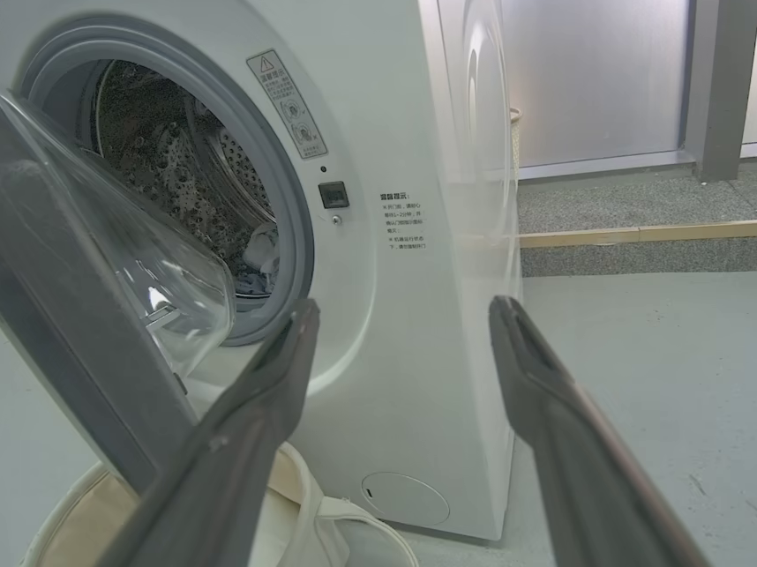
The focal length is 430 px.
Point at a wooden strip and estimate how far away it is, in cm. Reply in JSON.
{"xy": [678, 233], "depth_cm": 82.3}
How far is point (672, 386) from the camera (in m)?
0.634
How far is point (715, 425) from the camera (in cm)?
56.7
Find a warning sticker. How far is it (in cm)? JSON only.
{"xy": [266, 65], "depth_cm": 29.8}
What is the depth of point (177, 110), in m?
0.651
